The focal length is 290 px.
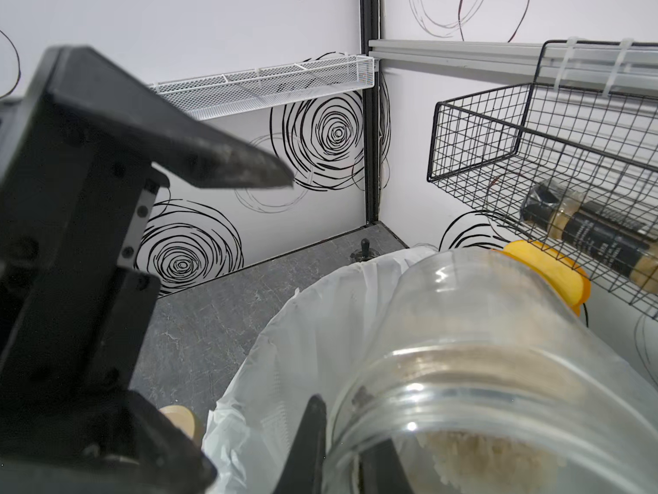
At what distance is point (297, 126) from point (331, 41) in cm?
18.5

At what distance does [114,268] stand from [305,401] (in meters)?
0.18

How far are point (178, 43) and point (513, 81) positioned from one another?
56.9cm

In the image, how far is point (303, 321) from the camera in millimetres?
247

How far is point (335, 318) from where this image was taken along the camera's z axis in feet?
0.87

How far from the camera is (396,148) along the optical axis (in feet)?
2.35

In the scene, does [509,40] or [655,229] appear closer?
[655,229]

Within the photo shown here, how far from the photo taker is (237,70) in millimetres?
591

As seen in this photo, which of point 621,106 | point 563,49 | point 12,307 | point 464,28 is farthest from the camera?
point 464,28

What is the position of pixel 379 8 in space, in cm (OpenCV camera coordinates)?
(11.1, -47.8, 61.1)

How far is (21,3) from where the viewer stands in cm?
45.0

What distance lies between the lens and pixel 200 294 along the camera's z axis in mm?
692

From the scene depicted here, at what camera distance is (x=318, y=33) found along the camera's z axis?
2.014 feet

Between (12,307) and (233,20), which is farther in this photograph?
(233,20)

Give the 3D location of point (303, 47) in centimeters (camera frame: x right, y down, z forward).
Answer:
(-5.3, -39.7, 61.7)

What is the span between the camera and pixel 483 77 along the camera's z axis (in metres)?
0.45

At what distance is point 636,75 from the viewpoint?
0.26m

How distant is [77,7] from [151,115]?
595mm

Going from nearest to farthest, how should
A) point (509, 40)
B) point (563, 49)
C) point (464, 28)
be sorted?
point (563, 49)
point (509, 40)
point (464, 28)

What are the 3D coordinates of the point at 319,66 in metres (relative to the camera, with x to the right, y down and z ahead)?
(-0.019, -0.335, 0.575)

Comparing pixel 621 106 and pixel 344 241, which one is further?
pixel 344 241

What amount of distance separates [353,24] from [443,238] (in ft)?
1.60

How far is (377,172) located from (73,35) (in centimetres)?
65.7
